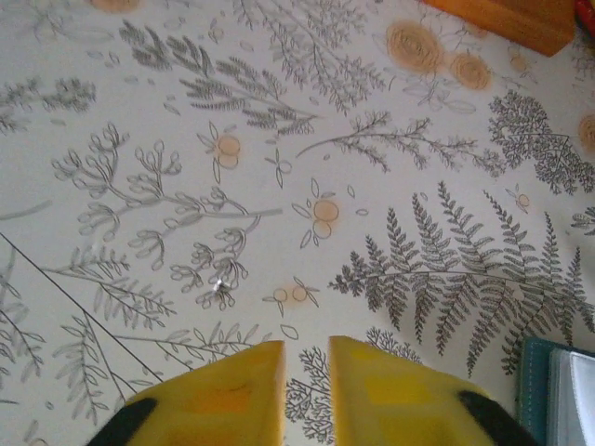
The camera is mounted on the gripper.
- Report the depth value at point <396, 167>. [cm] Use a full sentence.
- From the viewpoint of this photo, point <396, 167> is 20 cm away.
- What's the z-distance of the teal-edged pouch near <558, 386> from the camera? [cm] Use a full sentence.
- The photo places the teal-edged pouch near <558, 386> at a depth of 17 cm.
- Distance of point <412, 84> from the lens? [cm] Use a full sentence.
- The distance between the camera and point <412, 84> comes out to 22 cm.
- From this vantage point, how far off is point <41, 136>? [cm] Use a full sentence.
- Relative to the camera, point <41, 136> sits at a depth of 16 cm.
